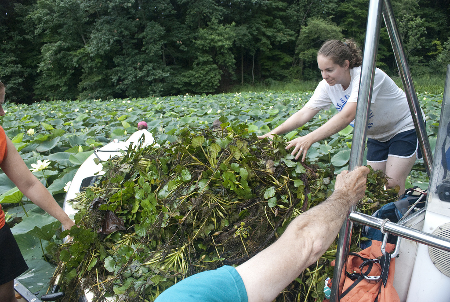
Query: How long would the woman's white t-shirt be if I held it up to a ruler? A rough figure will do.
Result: 2 feet
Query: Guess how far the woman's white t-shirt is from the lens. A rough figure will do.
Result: 7 feet
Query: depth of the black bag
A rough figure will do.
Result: 5 feet
